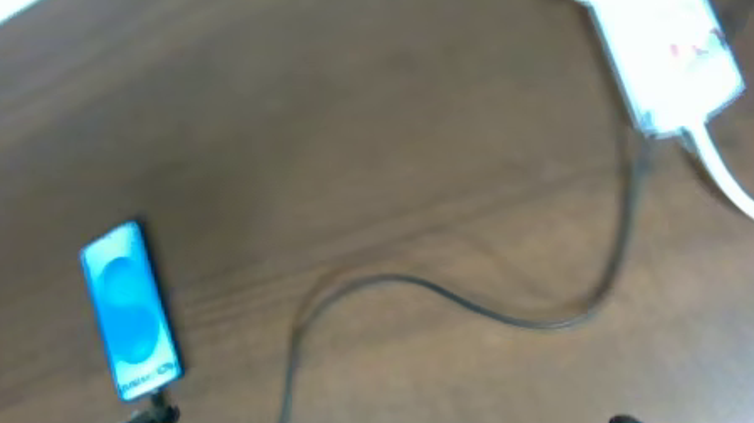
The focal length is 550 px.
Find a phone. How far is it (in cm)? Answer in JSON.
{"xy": [128, 308], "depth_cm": 50.5}
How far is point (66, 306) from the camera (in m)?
0.542
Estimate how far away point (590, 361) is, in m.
0.382
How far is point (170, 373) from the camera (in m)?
0.483
